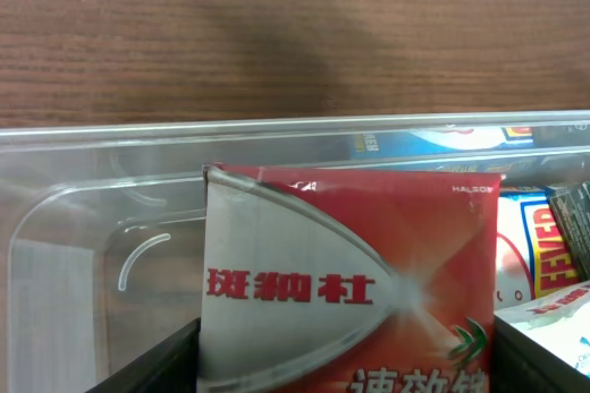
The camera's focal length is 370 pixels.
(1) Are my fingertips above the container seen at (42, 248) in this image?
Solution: No.
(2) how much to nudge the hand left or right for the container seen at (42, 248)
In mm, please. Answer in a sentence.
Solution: The sideways correction needed to align the end effector with the container seen at (42, 248) is 128 millimeters to the left.
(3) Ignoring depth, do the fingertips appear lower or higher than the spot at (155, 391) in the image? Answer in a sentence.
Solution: The fingertips are higher in the image.
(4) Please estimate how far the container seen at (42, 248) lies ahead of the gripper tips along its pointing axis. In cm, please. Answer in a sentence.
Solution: The approach-axis offset between the TCP and the container seen at (42, 248) is 6.3 centimeters.
